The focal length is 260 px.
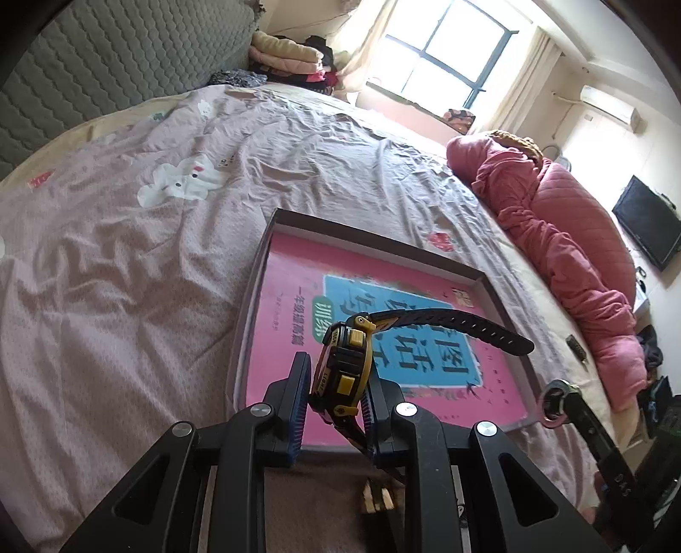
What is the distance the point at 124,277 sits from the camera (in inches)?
6.77

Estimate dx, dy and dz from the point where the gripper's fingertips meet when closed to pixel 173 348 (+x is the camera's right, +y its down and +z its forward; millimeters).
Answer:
(-114, 5, 27)

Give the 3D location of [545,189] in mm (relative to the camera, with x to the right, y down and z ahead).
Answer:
(787, -387, 699)

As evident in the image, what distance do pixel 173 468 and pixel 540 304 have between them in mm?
677

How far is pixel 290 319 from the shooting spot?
21.0cm

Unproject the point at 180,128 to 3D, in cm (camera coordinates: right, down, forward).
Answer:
(-28.5, -29.9, 34.9)

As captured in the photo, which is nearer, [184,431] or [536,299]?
[184,431]

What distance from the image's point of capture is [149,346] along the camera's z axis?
0.15m

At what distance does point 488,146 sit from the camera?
2.703 ft

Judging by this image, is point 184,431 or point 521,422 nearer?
point 184,431

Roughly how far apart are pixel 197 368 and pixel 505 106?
336.9 cm

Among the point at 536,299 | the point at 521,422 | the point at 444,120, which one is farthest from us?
the point at 444,120

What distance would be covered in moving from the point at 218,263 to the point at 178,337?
82 millimetres

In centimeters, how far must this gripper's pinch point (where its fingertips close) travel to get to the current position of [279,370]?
6.3

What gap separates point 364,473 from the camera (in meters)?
0.15

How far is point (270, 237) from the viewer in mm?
257

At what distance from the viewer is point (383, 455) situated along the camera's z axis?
0.06 metres

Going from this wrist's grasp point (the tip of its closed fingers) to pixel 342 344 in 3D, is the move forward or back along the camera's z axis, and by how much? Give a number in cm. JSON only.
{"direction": "back", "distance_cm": 3.6}

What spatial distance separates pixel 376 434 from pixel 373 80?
3196 millimetres

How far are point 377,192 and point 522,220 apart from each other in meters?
0.58

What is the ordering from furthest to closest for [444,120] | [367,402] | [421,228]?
1. [444,120]
2. [421,228]
3. [367,402]

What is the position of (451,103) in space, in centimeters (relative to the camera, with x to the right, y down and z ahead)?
(154.6, -252.0, 258.8)

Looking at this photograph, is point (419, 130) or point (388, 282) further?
point (419, 130)

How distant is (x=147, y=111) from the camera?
38.7cm

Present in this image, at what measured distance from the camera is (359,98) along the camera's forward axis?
215.7 cm

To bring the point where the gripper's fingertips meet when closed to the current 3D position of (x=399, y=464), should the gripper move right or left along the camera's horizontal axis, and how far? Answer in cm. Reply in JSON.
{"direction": "right", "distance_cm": 1.9}

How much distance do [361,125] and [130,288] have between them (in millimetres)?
922
